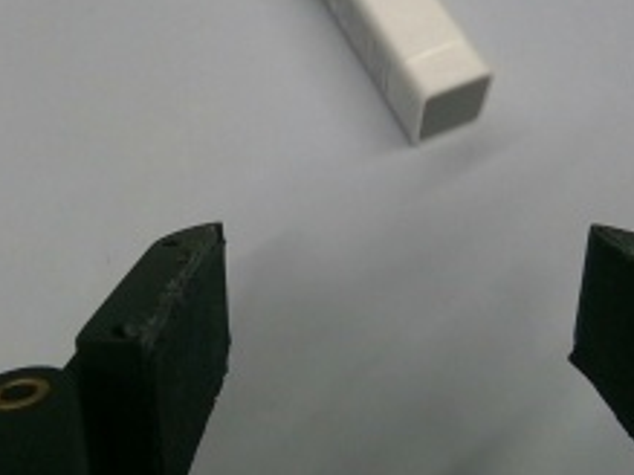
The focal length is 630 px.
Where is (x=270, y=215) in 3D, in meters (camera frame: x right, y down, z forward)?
(-0.011, -0.005, 0.152)

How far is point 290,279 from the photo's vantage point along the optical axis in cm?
14.4

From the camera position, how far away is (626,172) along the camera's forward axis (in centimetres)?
15.1

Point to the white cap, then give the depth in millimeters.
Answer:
[377, 10], 154 millimeters

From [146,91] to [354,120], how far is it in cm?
5.8

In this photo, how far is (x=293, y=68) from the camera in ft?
0.57

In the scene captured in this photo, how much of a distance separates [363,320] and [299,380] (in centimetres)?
1.9

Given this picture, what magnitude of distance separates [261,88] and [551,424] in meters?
0.11

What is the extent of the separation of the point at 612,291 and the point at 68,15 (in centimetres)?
17.0

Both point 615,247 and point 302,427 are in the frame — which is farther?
point 302,427

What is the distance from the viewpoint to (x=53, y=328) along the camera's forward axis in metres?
0.14

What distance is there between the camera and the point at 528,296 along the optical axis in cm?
13.9

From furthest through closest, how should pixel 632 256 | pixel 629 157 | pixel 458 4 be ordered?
pixel 458 4 → pixel 629 157 → pixel 632 256

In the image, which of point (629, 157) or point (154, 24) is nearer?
point (629, 157)

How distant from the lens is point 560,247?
0.471 ft

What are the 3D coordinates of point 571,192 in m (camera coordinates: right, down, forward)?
(0.062, -0.011, 0.150)

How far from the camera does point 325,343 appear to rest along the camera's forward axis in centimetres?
13.7

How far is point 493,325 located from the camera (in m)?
0.14
